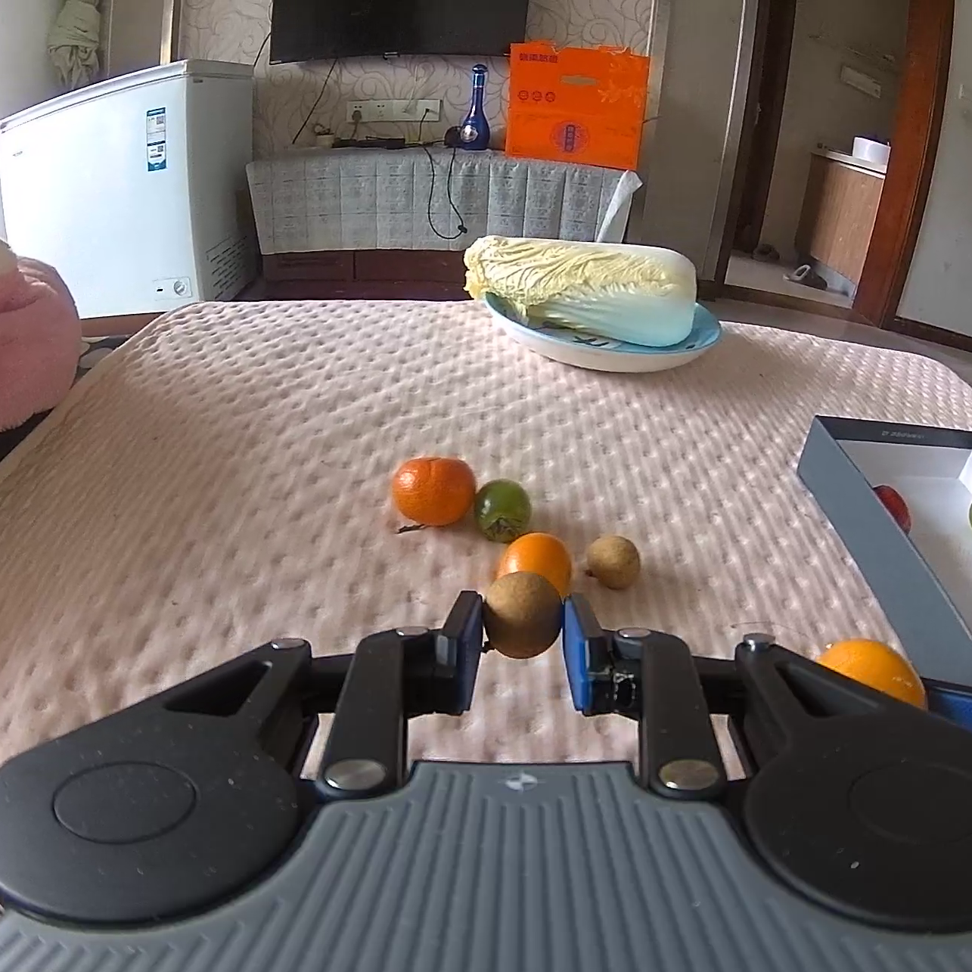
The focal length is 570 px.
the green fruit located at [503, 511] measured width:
1.1 in
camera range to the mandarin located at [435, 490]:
10.0 in
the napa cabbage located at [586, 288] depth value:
16.7 in
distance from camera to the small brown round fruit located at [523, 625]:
5.1 in
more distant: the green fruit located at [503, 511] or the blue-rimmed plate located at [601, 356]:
The blue-rimmed plate
